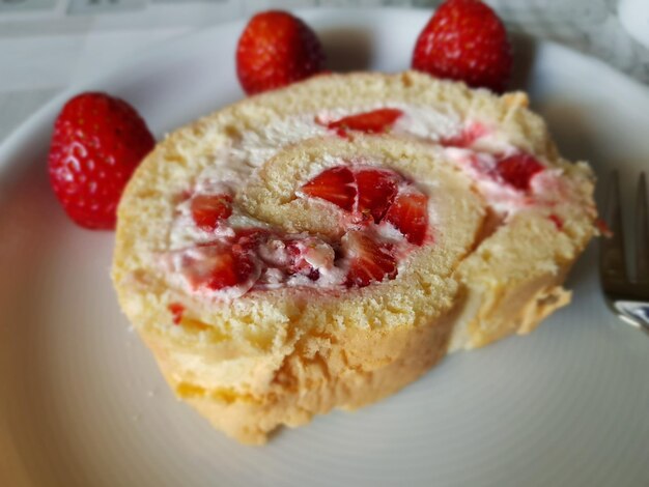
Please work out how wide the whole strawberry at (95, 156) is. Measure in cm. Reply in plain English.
The true width of the whole strawberry at (95, 156) is 2.2 centimeters.
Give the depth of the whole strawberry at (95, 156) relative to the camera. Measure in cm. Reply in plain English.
The whole strawberry at (95, 156) lies at roughly 25.4 centimeters from the camera.
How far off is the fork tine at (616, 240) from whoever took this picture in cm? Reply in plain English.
The estimated depth of the fork tine at (616, 240) from the camera is 25.3 centimeters.
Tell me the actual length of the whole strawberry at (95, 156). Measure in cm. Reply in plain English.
In real life, the whole strawberry at (95, 156) is about 3.4 centimeters long.
